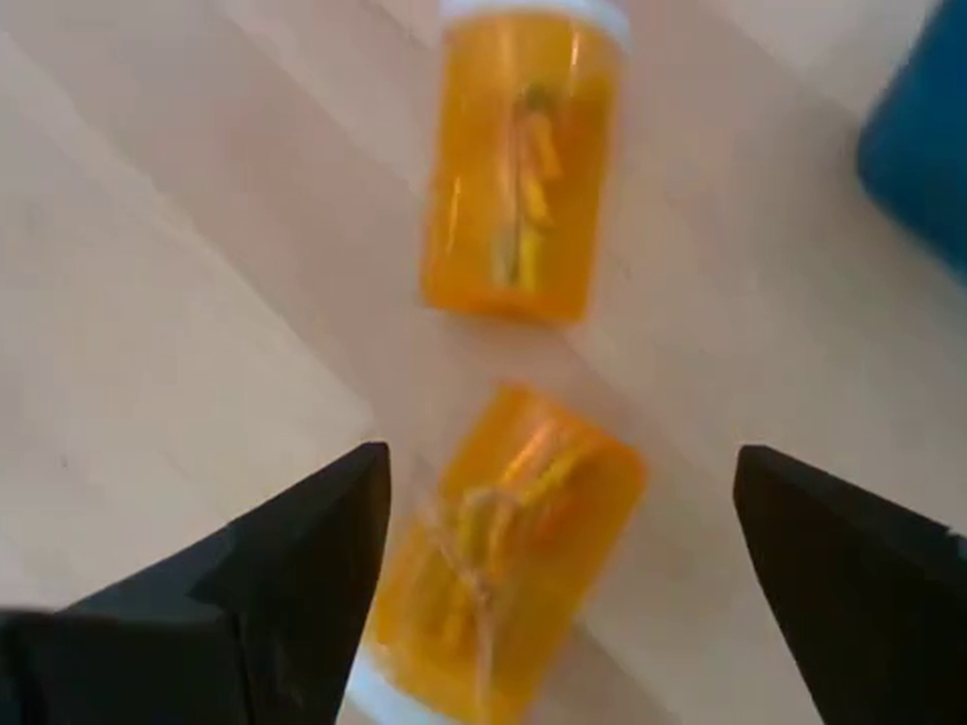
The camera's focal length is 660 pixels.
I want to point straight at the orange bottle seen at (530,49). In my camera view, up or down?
Up.
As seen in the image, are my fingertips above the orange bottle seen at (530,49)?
No.
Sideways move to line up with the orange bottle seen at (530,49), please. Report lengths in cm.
0.5 cm left.
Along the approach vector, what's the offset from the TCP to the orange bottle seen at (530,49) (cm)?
Roughly 5.8 cm.
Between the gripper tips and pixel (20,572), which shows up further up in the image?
The gripper tips.
